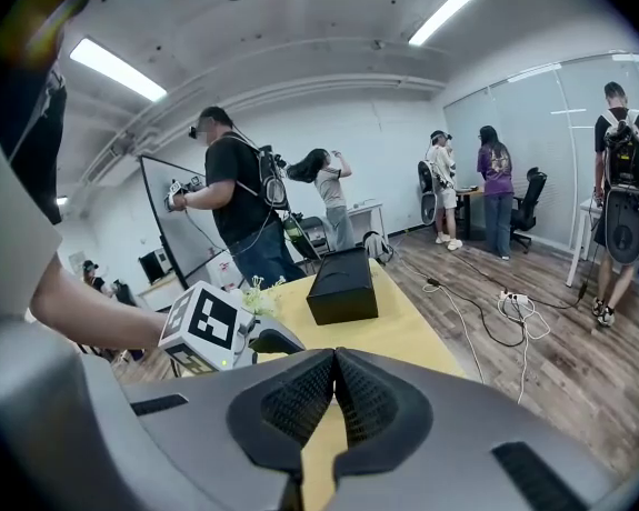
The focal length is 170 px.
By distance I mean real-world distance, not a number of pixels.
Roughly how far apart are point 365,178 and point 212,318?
3463mm

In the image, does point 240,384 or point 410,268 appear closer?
point 240,384

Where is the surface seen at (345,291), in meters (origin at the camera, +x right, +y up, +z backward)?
(0.051, -0.073, -0.333)

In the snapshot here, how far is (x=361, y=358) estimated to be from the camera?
0.084m

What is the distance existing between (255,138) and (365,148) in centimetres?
205.0

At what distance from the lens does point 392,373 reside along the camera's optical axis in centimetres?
6.2

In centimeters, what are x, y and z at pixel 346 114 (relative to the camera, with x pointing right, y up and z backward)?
(45.4, 271.2, -270.9)

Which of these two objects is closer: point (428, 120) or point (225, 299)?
point (225, 299)

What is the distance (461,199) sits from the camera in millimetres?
2464

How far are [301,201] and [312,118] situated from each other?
1601 mm

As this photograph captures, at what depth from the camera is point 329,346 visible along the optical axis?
0.312 metres

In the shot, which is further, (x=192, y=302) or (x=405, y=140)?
(x=405, y=140)

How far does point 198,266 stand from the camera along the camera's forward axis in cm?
134.2

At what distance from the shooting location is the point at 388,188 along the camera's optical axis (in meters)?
3.168

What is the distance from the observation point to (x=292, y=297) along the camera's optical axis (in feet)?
1.775

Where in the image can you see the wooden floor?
(498, 307)

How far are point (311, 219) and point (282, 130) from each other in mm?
1736

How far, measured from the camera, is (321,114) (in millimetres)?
2672
